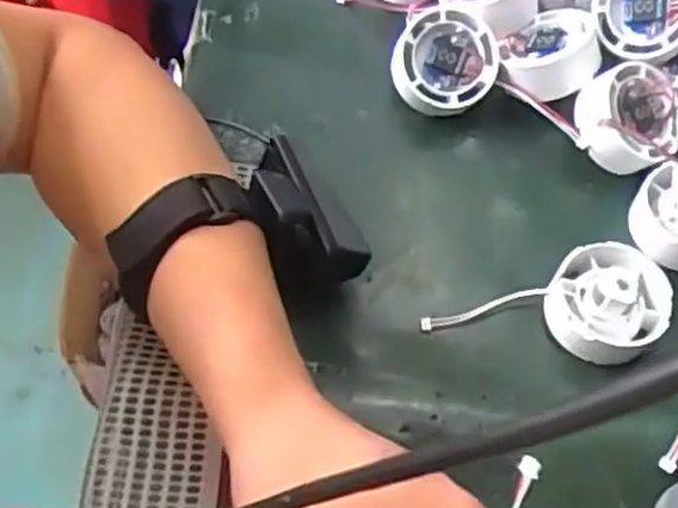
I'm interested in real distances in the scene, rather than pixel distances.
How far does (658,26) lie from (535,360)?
0.620ft

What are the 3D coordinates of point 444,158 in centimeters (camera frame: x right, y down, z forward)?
(5.7, -5.2, 43.1)

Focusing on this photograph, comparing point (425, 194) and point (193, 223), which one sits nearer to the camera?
point (193, 223)

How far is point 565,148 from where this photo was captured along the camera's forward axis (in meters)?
0.433

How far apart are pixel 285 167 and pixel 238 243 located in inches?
2.20

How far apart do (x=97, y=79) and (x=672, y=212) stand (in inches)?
11.21

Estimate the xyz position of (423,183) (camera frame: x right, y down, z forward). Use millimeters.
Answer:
(45, -38, 421)

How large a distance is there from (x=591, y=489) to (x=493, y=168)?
0.572 feet

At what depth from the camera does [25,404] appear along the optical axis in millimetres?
1149

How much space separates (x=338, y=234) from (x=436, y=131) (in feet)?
0.392

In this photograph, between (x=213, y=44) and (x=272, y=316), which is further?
(x=213, y=44)

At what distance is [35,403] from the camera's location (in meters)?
1.151

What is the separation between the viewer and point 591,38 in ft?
1.362

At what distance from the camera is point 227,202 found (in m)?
0.329

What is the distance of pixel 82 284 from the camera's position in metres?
0.939

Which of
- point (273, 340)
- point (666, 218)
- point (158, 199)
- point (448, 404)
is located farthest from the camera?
point (666, 218)

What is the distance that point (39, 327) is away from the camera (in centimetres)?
118.9

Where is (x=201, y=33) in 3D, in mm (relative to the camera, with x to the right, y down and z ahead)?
(-78, -126, 461)

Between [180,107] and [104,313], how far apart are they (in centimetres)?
68.0

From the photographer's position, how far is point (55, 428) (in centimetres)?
114.2

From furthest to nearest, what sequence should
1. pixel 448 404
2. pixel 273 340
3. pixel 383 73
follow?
pixel 383 73, pixel 448 404, pixel 273 340

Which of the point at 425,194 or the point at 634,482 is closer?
the point at 634,482

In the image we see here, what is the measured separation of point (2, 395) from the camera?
1.150m
